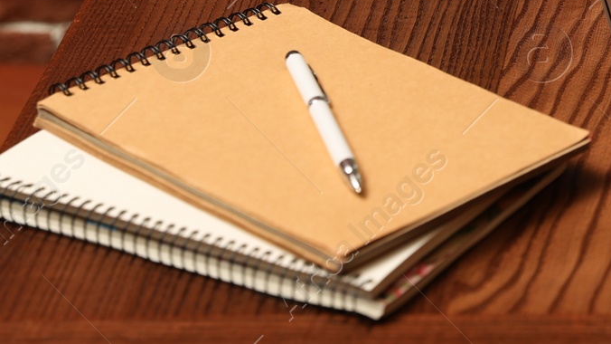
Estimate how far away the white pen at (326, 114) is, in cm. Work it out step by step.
Opposite edges: (292, 50), (361, 194)
Real size across the view ≈ 7.7 cm
Size in pixels = √((361 − 292)² + (194 − 50)²) = 160 px
Focal length ≈ 3240 px
Depth = focal length × real size ÷ size in pixels = 3240 × 7.7 ÷ 160 = 155.9 cm
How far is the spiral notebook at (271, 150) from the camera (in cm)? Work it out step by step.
Opposite edges: (36, 122), (586, 136)
Real size across the view ≈ 26.5 cm
Size in pixels = √((586 − 36)² + (136 − 122)²) = 550 px
Depth = focal length × real size ÷ size in pixels = 3240 × 26.5 ÷ 550 = 156.1 cm
